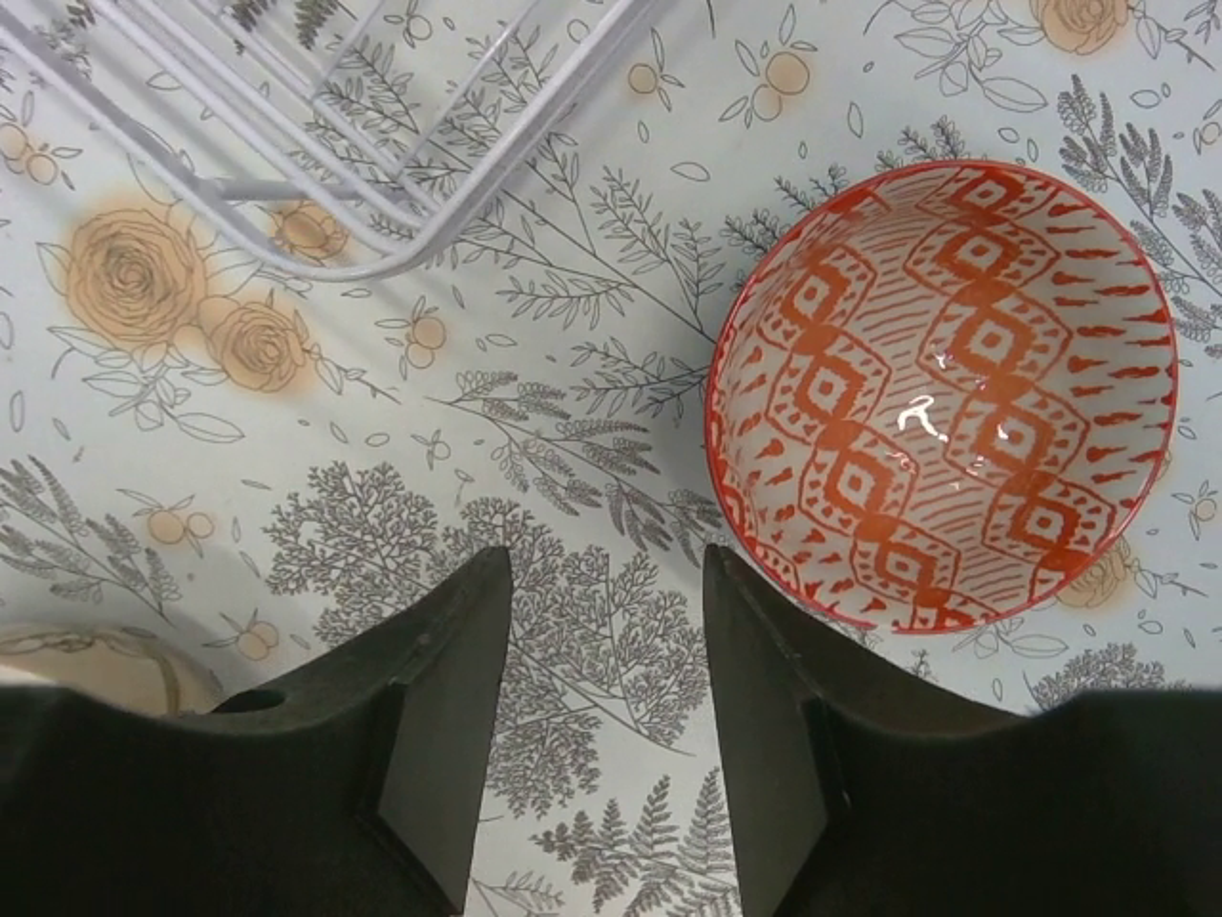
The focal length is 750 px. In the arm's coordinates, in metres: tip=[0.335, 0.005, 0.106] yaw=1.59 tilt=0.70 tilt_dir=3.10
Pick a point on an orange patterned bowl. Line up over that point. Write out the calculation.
Orange patterned bowl: pixel (940, 411)
Spot straight below the gripper: (594, 475)
Error right in the picture ~ 0.105 m
Error up in the picture ~ 0.022 m
Picture right, in the arm's axes = (cos(yaw), sin(yaw)) = (cos(1.59), sin(1.59)) = (-0.019, 1.000)
Picture up, in the arm's axes = (-sin(yaw), cos(yaw)) = (-1.000, -0.019)
Move = error right * picture right + error up * picture up = 0.105 * (-0.019, 1.000) + 0.022 * (-1.000, -0.019) = (-0.024, 0.105) m
New position = tip + move = (0.335, 0.005) + (-0.024, 0.105) = (0.311, 0.110) m
Length of the move = sqrt((-0.024)**2 + 0.105**2) = 0.108 m
Lined up already (within 0.02 m)? 0.108 >= 0.02, so no
